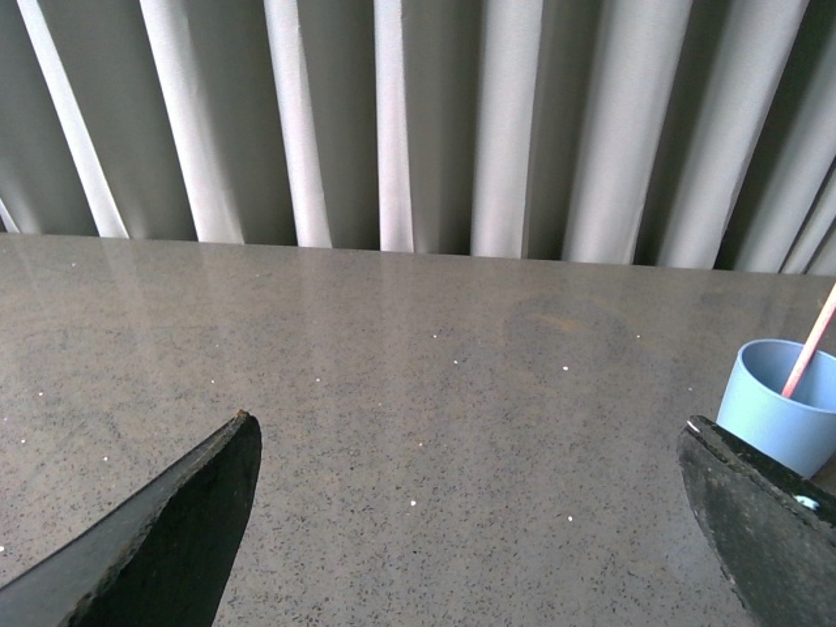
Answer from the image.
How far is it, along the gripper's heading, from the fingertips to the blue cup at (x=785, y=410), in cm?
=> 17.8 cm in the pointing direction.
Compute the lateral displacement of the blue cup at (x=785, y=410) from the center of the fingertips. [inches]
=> 8.9 in right, more or less.
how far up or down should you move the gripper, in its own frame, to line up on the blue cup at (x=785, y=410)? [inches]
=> Move 5.7 in down.
